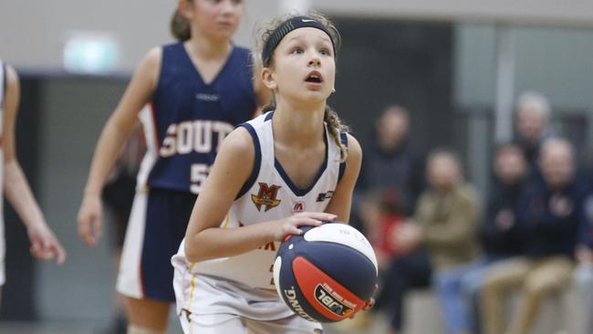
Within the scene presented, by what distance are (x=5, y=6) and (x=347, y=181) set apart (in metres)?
12.5

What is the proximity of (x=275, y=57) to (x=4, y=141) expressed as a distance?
6.08 ft

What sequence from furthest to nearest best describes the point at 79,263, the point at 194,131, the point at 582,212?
the point at 79,263 → the point at 582,212 → the point at 194,131

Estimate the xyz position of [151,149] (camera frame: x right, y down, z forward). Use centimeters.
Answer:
(-63, -8, 901)

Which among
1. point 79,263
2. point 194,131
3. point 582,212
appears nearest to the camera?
point 194,131

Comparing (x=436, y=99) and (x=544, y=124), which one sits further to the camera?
(x=436, y=99)

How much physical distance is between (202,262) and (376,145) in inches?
428

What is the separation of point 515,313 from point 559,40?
5534 mm

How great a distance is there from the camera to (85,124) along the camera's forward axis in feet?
67.9

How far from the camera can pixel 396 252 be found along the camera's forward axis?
696 inches

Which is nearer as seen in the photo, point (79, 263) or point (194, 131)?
point (194, 131)

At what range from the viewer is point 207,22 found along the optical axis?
8.89 m

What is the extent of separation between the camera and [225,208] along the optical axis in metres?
6.95

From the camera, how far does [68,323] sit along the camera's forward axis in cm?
2058

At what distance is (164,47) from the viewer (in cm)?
900

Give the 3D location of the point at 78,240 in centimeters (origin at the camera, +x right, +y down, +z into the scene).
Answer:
(-219, 73, 2062)

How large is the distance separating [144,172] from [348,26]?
1199cm

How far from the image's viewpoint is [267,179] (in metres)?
7.05

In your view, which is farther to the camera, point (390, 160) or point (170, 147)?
point (390, 160)

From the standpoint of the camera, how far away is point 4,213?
20.5 meters

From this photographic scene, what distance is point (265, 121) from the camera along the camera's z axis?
714cm

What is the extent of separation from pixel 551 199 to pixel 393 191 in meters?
2.07

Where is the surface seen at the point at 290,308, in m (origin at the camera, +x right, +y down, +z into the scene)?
(-0.02, 0.47, 6.76)
